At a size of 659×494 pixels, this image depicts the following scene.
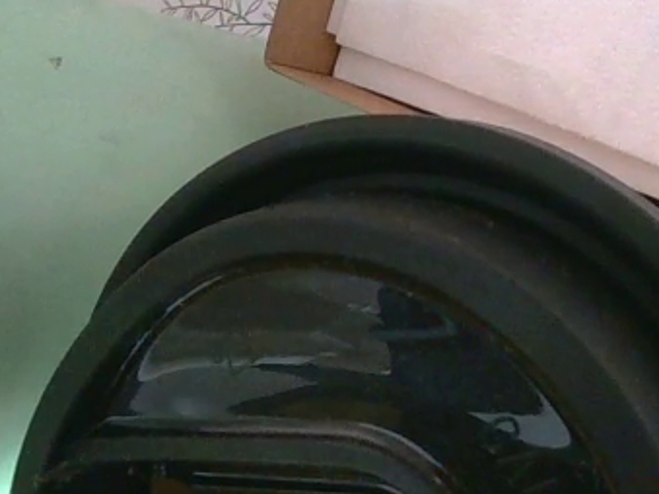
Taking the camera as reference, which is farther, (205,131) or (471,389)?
(205,131)

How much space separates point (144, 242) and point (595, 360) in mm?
55

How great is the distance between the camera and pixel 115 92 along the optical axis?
126 millimetres

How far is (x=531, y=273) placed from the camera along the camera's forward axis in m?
0.066

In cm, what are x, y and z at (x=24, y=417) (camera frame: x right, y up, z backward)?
(-4.2, -2.3, -10.9)

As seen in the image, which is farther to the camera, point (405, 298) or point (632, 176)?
point (632, 176)

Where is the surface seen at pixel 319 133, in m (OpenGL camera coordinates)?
(-0.001, 0.012, -0.082)

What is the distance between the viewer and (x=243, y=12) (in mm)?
221

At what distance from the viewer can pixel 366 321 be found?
70mm

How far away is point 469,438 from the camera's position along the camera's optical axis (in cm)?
6.6

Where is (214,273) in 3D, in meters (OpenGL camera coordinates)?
(-0.011, -0.003, -0.075)

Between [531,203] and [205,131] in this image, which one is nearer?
[531,203]

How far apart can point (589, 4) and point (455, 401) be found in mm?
92

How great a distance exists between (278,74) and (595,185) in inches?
4.35

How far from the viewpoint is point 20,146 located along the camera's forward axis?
10.7 cm

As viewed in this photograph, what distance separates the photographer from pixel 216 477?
0.081 meters

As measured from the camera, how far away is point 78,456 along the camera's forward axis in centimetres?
8.3

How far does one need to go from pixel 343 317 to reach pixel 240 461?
0.059ft

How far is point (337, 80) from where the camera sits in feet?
0.529

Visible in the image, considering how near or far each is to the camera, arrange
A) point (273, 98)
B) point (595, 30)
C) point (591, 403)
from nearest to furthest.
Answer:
1. point (591, 403)
2. point (595, 30)
3. point (273, 98)

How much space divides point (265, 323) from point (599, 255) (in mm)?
33

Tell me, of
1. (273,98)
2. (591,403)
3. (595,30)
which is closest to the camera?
(591,403)
